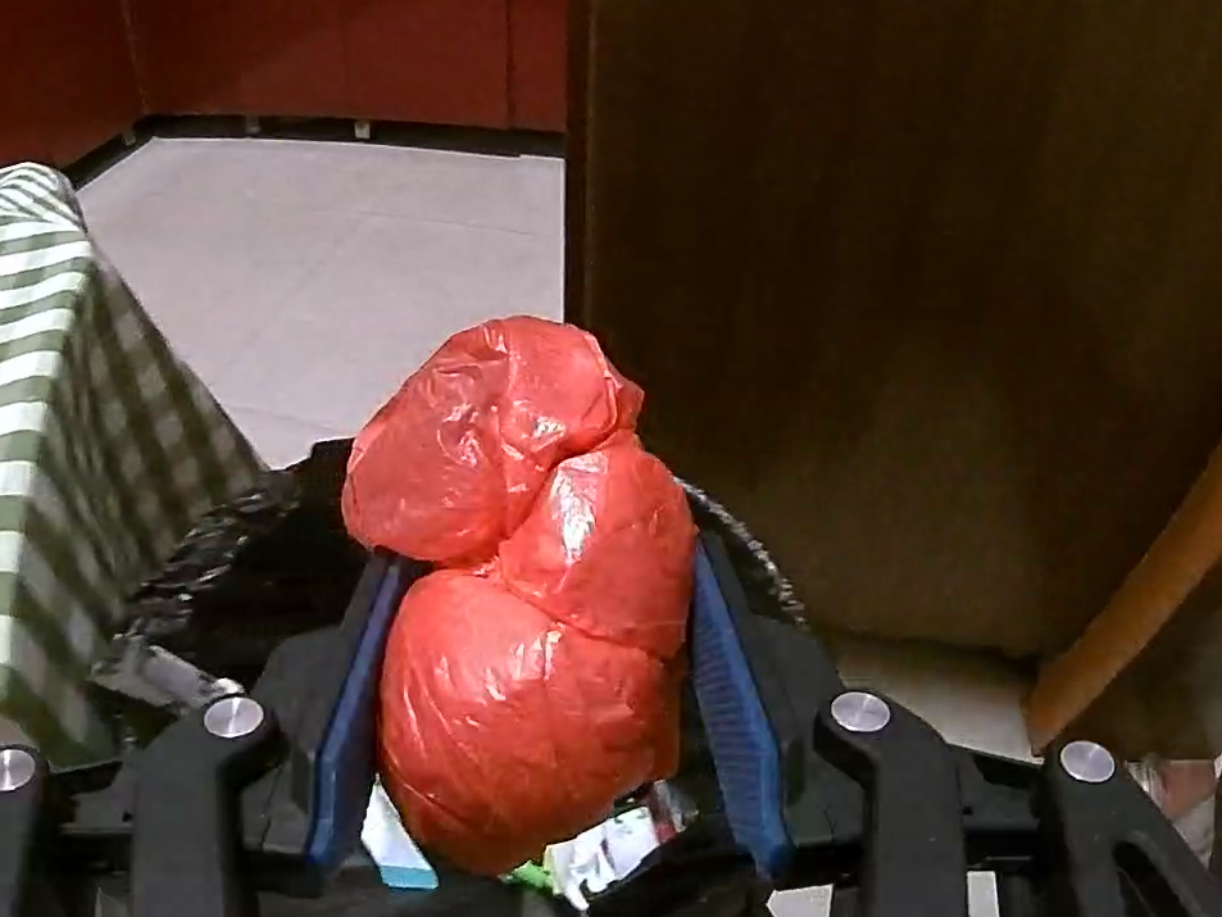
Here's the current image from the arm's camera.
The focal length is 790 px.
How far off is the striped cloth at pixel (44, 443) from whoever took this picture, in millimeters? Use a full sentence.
The z-distance from the camera to the striped cloth at pixel (44, 443) is 207mm.
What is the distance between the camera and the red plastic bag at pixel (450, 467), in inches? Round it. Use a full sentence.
Along the camera's viewing axis, the red plastic bag at pixel (450, 467) is 4in out.
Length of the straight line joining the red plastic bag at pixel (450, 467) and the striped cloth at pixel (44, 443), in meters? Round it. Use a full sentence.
distance from the red plastic bag at pixel (450, 467) to the striped cloth at pixel (44, 443) is roughly 0.17m
